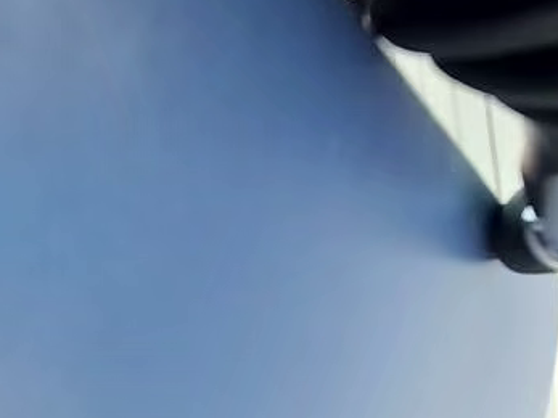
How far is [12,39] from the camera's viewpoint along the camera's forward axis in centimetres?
3.7

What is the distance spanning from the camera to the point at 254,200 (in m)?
0.06

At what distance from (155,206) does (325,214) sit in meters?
0.03

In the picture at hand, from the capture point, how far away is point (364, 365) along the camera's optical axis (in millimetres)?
85

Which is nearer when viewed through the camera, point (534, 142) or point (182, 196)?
point (182, 196)

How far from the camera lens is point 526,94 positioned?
73 millimetres

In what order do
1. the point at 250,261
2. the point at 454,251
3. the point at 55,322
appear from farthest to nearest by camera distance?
the point at 454,251 > the point at 250,261 > the point at 55,322

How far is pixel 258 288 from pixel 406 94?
4.5 centimetres

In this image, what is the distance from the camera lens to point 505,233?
11.5cm

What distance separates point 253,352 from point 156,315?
1.7 cm

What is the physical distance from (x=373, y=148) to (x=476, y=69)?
1.7cm

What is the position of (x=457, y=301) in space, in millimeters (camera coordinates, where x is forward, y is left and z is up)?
(110, -36, -19)

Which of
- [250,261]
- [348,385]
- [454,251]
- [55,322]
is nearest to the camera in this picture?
[55,322]

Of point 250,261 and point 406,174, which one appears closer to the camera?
point 250,261

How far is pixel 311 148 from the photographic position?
69mm

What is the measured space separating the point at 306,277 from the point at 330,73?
0.092 feet

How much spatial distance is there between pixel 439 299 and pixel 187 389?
0.07 m

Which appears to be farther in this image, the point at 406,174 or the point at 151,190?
the point at 406,174

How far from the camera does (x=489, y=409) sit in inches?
4.91

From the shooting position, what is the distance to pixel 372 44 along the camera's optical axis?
78 millimetres

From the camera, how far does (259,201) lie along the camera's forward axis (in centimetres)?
6.2

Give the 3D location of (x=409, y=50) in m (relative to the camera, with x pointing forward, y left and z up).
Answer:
(0.071, -0.017, 0.021)

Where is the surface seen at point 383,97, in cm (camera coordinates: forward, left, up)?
(8.2, -1.6, 1.7)
